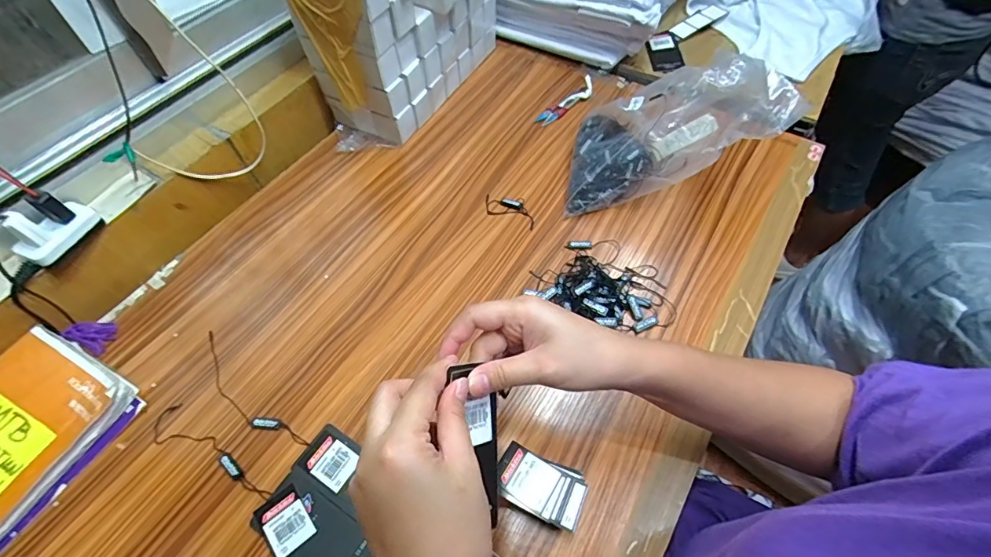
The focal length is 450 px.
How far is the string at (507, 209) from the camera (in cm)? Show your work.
Edge pixels: (485, 201), (534, 218)
Physical size ≈ 6.6 cm
Size in pixels = √((534 − 485)² + (218 − 201)²) = 52 px
Depth = focal length × physical size ÷ size in pixels = 450 × 6.6 ÷ 52 = 57.1 cm
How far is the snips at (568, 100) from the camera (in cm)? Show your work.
Edge pixels: (536, 122), (590, 75)
Physical size ≈ 10.8 cm
Size in pixels = √((590 − 536)² + (122 − 75)²) = 72 px
Depth = focal length × physical size ÷ size in pixels = 450 × 10.8 ÷ 72 = 67.5 cm
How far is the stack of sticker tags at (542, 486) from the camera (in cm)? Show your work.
Edge pixels: (498, 466), (582, 507)
Physical size ≈ 8.0 cm
Size in pixels = √((582 − 498)² + (507 − 466)²) = 93 px
Depth = focal length × physical size ÷ size in pixels = 450 × 8.0 ÷ 93 = 38.7 cm
